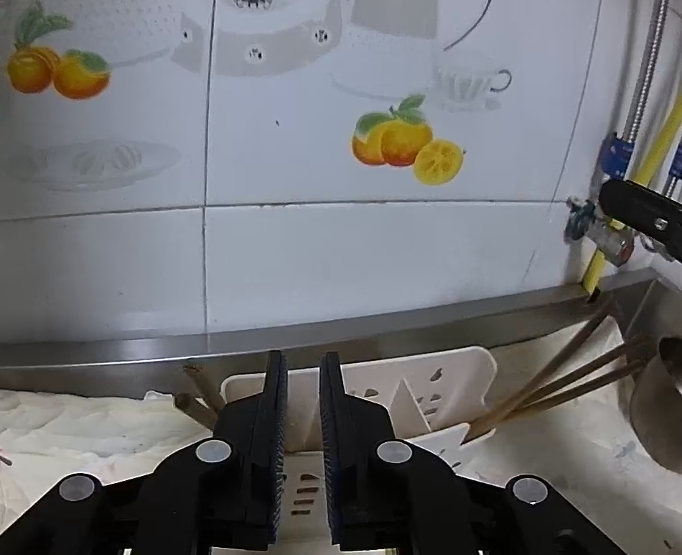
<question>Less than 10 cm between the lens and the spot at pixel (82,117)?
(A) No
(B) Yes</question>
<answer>(A) No</answer>
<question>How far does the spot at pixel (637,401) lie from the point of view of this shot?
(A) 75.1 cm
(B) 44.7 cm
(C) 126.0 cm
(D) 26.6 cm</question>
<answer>(B) 44.7 cm</answer>
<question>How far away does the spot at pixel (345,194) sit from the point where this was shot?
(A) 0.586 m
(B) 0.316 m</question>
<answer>(B) 0.316 m</answer>
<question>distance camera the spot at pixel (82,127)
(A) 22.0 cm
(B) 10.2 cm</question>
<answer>(A) 22.0 cm</answer>
